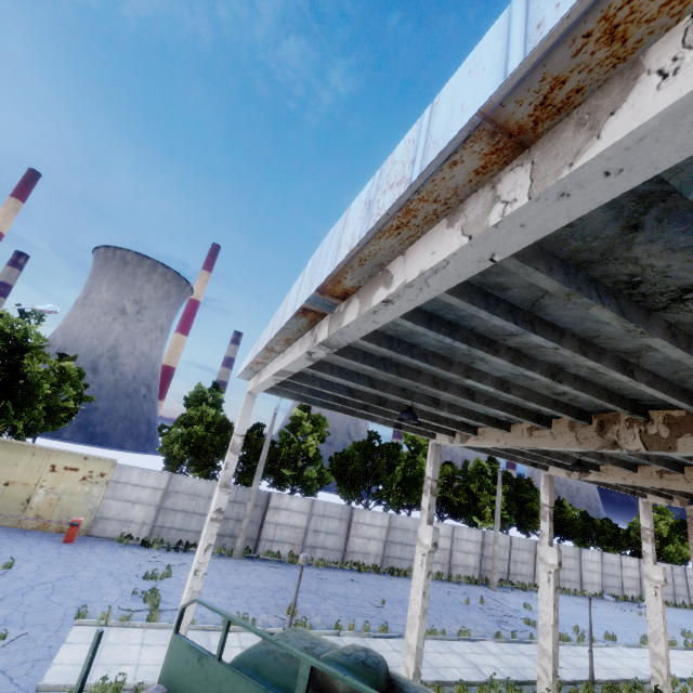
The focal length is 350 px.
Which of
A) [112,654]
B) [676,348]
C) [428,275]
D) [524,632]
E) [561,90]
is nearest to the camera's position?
[561,90]

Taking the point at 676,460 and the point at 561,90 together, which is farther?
the point at 676,460

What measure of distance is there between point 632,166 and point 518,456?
13331 millimetres

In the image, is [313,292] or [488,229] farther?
[313,292]

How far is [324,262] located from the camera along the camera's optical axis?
4297 millimetres

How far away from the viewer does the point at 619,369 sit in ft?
16.6

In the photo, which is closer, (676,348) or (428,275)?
(428,275)

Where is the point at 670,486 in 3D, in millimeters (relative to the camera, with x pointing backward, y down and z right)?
(-11039, 4467, 10332)

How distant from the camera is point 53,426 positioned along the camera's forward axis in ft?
97.4

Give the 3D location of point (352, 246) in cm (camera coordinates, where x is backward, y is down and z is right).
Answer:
(-334, -97, 6)

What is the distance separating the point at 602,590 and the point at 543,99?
149 feet

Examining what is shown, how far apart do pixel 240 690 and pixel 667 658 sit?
2135 cm

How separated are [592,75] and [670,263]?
228 centimetres

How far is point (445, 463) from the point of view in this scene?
122 ft

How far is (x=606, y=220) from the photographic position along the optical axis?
2770mm

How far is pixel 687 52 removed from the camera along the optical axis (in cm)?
134

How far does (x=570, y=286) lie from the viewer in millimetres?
3295

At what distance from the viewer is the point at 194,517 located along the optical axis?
20375mm

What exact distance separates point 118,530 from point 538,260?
23723 millimetres

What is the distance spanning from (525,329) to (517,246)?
97.9 inches

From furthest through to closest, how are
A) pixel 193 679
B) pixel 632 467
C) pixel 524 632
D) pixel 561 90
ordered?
1. pixel 524 632
2. pixel 632 467
3. pixel 193 679
4. pixel 561 90

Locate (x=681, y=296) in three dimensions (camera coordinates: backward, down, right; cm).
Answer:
(-346, -50, 334)

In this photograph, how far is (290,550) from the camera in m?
21.9
